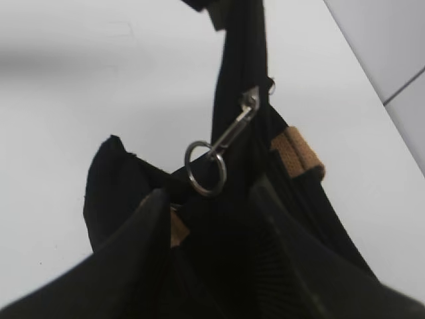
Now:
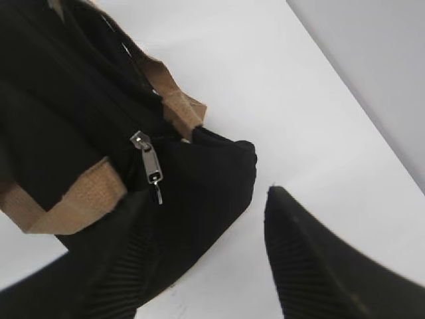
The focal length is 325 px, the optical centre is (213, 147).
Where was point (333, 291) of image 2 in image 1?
on the gripper
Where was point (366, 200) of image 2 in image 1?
out of view
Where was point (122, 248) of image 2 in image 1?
on the gripper
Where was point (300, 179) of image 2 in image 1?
out of view
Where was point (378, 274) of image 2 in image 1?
on the gripper
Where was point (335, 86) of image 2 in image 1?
out of view
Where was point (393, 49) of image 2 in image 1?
out of view
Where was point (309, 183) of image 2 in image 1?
out of view
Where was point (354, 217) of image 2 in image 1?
out of view
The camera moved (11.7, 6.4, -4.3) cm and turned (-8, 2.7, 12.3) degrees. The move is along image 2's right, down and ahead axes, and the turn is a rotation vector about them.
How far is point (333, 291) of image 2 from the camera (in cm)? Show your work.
Same point in image 1: it moves with the camera, so can't triangulate
Depth ~ 6.4 cm
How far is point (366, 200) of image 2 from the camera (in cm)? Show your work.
Same point in image 1: out of view, so can't triangulate
Depth ~ 36.9 cm
